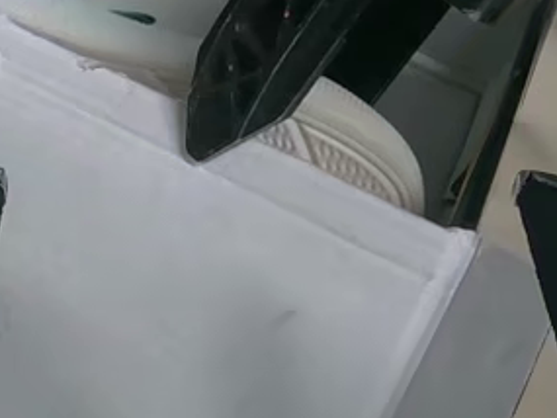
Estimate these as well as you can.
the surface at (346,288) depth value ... 179 mm.
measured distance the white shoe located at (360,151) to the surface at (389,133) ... 13 mm.
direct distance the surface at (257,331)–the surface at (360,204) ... 38 mm.
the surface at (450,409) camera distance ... 174 mm.
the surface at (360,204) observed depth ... 184 mm.
